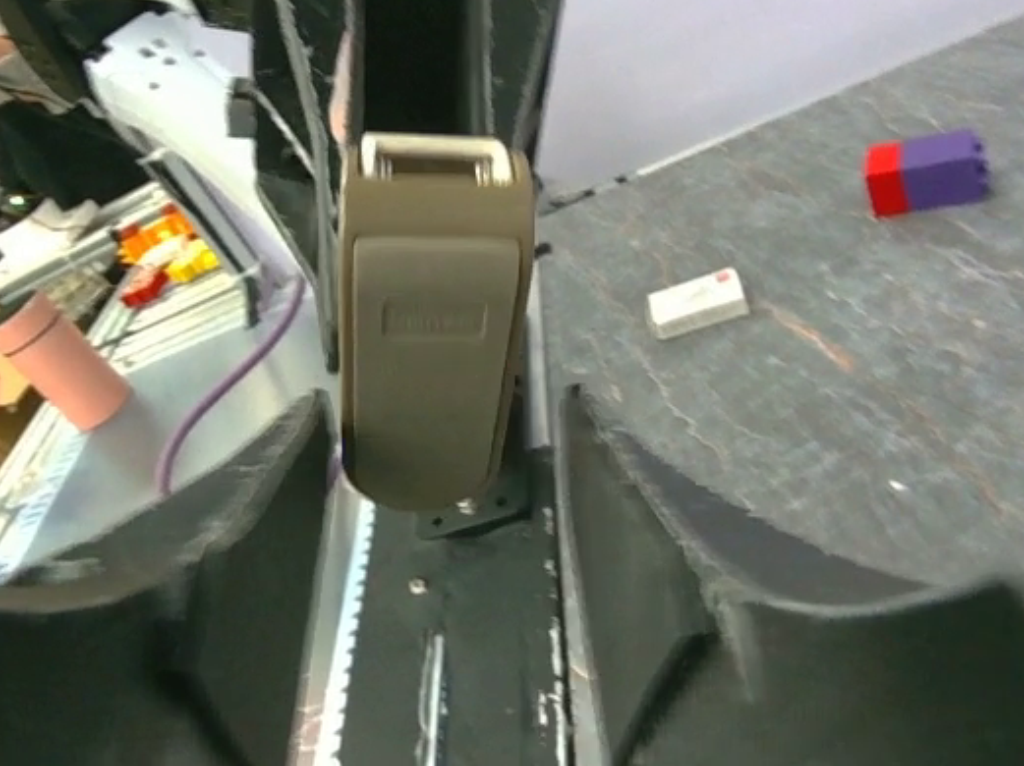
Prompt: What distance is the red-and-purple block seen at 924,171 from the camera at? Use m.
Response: 0.484 m

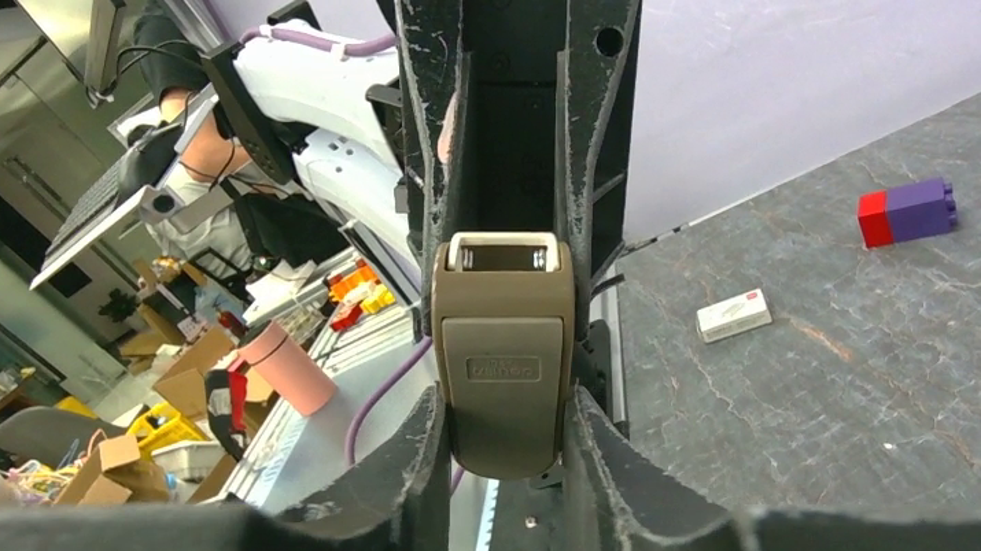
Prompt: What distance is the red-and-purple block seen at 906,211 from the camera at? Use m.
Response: 0.447 m

